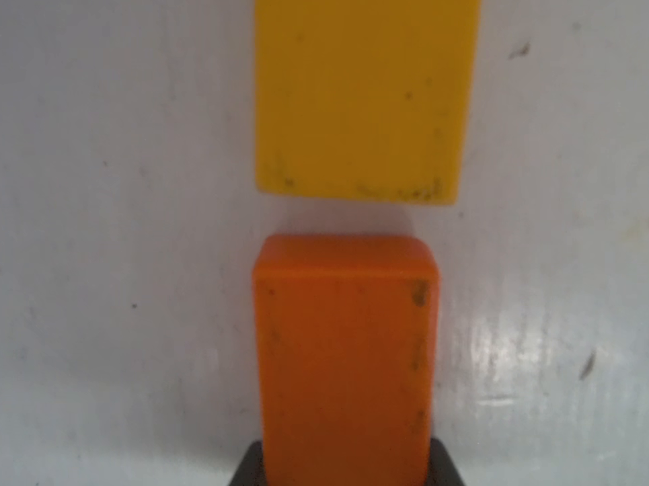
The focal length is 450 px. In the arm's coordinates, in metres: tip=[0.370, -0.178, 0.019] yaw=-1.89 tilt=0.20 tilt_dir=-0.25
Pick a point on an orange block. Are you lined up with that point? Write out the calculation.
Orange block: at (351, 444)
Where the gripper would land: (317, 452)
Gap right in the image ≈ 0.006 m
Gap up in the image ≈ 0.018 m
Image right, in the arm's axes = (cos(yaw), sin(yaw)) = (cos(-1.89), sin(-1.89)) = (-0.314, -0.949)
Image up, in the arm's axes = (-sin(yaw), cos(yaw)) = (0.949, -0.314)
Move = gap right · image right + gap up · image up = 0.006 · (-0.314, -0.949) + 0.018 · (0.949, -0.314) = (0.015, -0.011) m
Target = tip + move = (0.370, -0.178) + (0.015, -0.011) = (0.385, -0.189) m
Length of the move = √(0.015² + (-0.011)²) = 0.019 m
Lined up (within 0.02 m)? 0.019 < 0.02, so yes
